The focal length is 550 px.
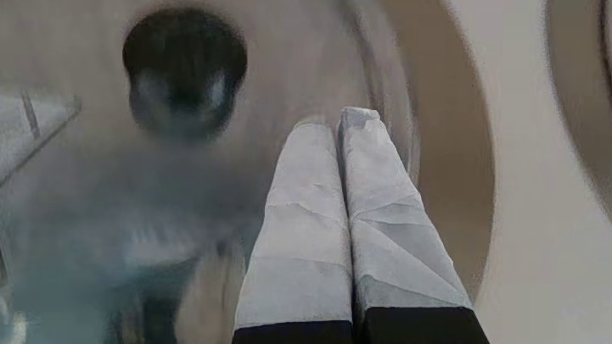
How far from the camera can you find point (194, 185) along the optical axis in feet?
0.684

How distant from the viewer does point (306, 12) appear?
0.245 metres

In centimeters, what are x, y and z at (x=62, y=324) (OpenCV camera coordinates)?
(-8.1, 5.1, 18.1)

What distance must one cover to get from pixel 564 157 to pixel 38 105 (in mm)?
221

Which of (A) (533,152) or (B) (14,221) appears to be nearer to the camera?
(B) (14,221)

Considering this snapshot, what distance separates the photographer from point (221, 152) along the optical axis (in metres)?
0.215

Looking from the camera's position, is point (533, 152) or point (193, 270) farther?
point (533, 152)

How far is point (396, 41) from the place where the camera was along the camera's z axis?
0.810ft

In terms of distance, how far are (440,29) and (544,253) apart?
0.358 ft

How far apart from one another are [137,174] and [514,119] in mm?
164

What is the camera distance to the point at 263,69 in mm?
232

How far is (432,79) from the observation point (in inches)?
9.65

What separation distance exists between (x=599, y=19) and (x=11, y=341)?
29.3 cm

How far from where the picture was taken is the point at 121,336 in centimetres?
18.4

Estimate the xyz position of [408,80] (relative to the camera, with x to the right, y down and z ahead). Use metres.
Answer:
(0.045, -0.040, 0.242)

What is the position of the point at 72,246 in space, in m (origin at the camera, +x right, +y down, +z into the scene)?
(-0.082, 0.026, 0.190)

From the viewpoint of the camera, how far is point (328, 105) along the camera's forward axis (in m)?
0.233

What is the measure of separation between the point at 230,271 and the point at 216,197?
28mm

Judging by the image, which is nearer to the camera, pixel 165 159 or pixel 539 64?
pixel 165 159

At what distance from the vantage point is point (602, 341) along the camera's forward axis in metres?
0.223
